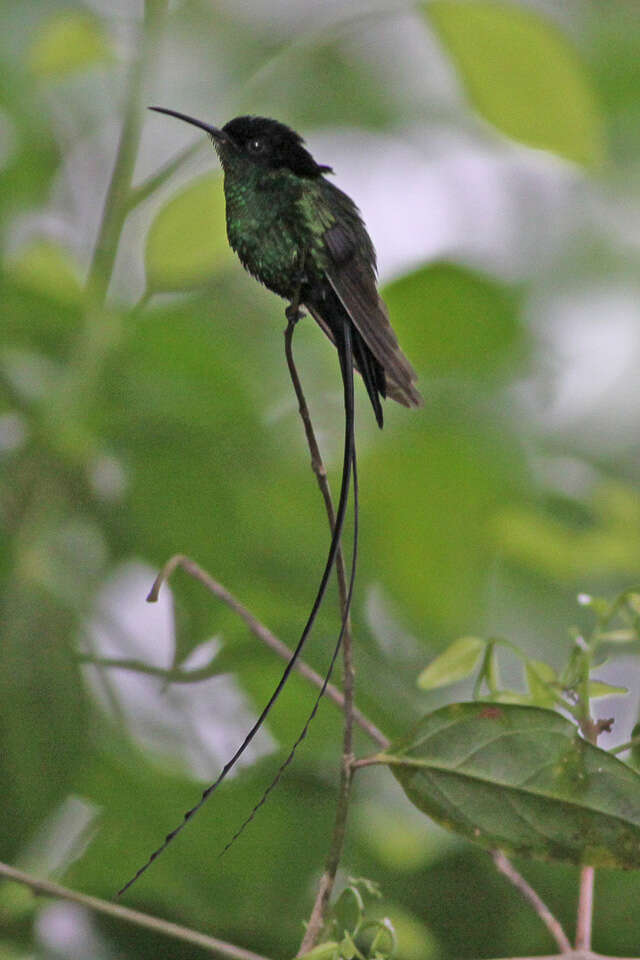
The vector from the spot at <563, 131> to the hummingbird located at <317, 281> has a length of 6 inches.
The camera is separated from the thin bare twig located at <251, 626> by 20 inches.
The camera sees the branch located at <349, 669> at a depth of 18 inches.
